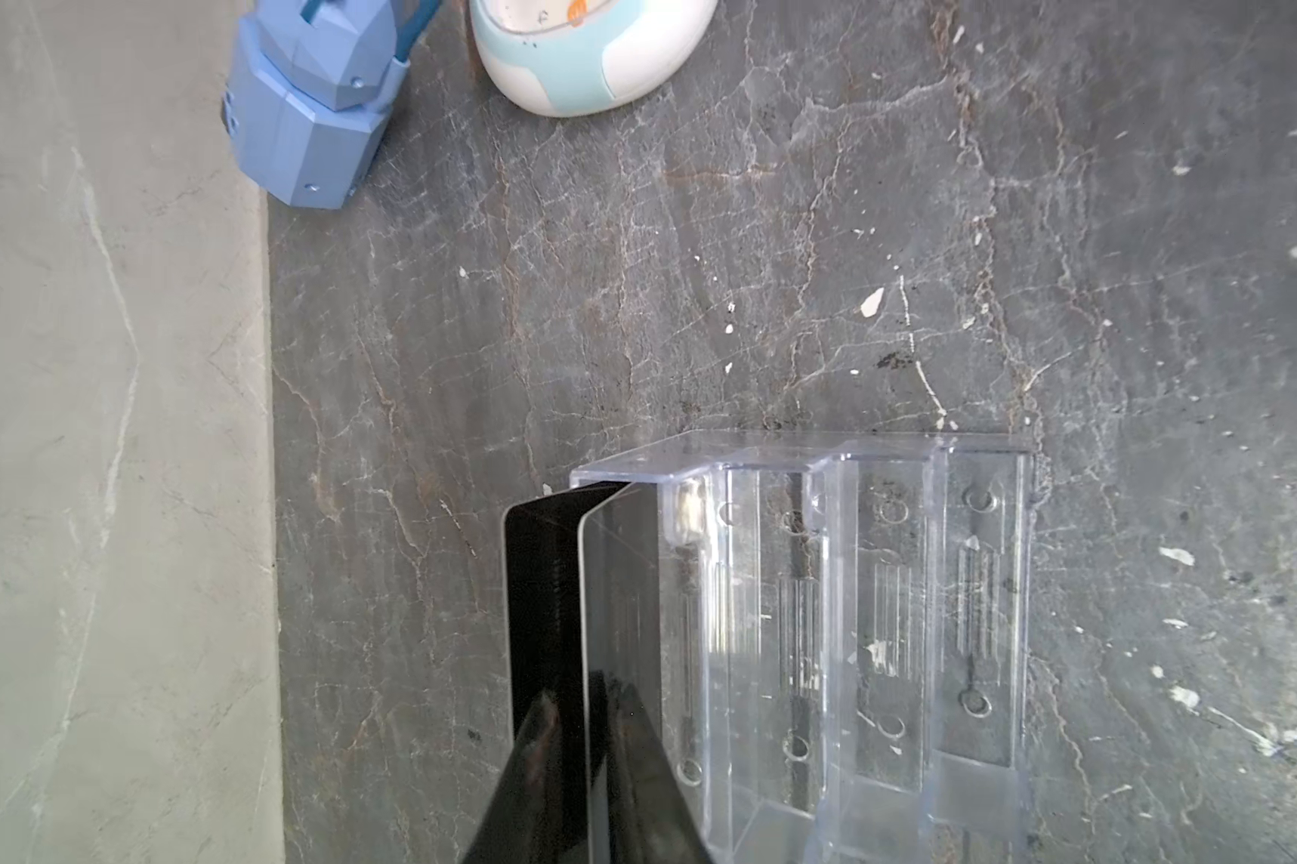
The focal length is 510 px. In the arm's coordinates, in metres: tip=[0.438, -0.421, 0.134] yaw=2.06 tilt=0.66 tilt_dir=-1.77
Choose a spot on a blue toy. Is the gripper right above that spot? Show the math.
Blue toy: pixel (320, 54)
Spot straight below the gripper: (579, 722)
Gap right in the image ≈ -0.140 m
Gap up in the image ≈ 0.177 m
Image right, in the arm's axes = (cos(yaw), sin(yaw)) = (cos(2.06), sin(2.06)) = (-0.470, 0.883)
Image up, in the arm's axes = (-sin(yaw), cos(yaw)) = (-0.883, -0.470)
Move = gap right * image right + gap up * image up = -0.140 * (-0.470, 0.883) + 0.177 * (-0.883, -0.470) = (-0.090, -0.207) m
Goal = tip + move = (0.438, -0.421) + (-0.090, -0.207) = (0.348, -0.628) m
Distance to move = sqrt((-0.090)^2 + (-0.207)^2) = 0.226 m
Lined up (within 0.02 m)? 0.226 >= 0.02, so no
